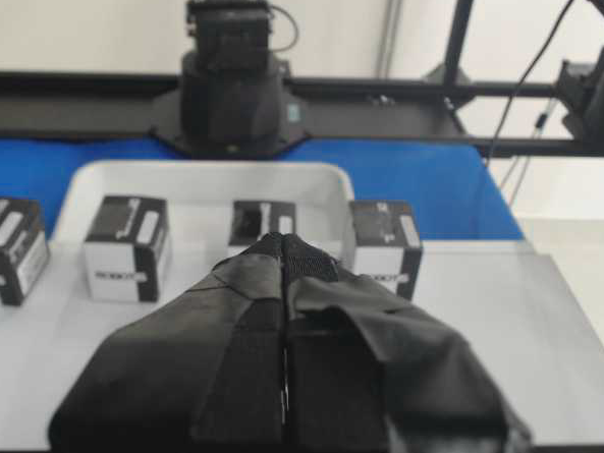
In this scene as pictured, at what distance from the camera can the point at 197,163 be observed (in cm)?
71.4

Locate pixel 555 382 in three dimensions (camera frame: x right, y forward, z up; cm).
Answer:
(17.3, 44.2, -10.6)

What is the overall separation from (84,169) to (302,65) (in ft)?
3.21

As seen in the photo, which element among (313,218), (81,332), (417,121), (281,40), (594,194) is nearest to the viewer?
(81,332)

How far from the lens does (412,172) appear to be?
79.0 cm

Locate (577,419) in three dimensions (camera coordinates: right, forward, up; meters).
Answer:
(0.177, 0.417, -0.125)

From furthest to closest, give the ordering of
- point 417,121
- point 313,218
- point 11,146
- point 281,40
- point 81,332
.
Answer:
point 281,40 → point 417,121 → point 11,146 → point 313,218 → point 81,332

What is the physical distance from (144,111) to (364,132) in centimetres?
30.1

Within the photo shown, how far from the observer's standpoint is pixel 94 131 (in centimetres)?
81.0

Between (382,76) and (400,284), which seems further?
(382,76)

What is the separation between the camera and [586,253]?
200.2 cm

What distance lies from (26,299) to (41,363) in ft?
0.21

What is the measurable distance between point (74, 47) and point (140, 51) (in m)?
0.15

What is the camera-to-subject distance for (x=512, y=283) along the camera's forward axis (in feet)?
1.71

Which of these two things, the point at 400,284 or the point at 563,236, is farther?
the point at 563,236

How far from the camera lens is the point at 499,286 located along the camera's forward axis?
0.52 meters

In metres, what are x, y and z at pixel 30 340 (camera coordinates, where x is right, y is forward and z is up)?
(-0.187, 0.442, -0.078)

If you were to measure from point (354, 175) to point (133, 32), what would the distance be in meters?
0.91

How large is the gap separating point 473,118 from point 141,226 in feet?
4.74

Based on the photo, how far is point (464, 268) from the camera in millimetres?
534

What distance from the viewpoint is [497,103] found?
172.7cm

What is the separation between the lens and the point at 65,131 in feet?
2.64

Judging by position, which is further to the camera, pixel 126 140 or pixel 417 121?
pixel 417 121
